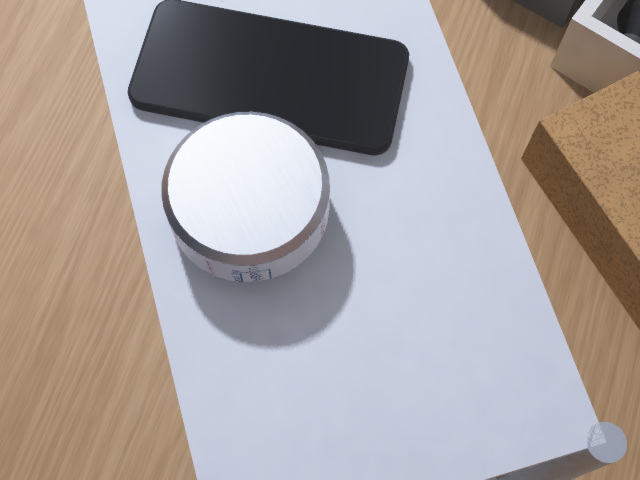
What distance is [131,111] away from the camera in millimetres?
500

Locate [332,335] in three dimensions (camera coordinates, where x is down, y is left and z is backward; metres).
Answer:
(0.049, -0.006, -0.455)

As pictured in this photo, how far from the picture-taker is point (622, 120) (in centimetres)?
73.0

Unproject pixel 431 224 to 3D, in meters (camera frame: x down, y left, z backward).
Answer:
(-0.008, -0.060, -0.477)

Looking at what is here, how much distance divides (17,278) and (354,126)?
0.392 meters

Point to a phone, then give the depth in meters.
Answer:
(271, 73), 0.500 meters

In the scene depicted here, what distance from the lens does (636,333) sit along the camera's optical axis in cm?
73.8

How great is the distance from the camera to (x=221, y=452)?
433mm

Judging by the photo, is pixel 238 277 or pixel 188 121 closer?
pixel 238 277

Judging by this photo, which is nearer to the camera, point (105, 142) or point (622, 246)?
point (622, 246)

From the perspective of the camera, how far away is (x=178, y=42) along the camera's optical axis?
0.507 meters

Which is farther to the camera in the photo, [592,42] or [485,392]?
[592,42]

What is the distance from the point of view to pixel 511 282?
18.33 inches

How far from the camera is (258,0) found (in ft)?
1.731

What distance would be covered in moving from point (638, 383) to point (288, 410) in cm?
39.4

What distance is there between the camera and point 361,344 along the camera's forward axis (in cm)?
45.3

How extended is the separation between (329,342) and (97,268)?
360 millimetres

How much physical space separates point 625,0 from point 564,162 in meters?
0.231
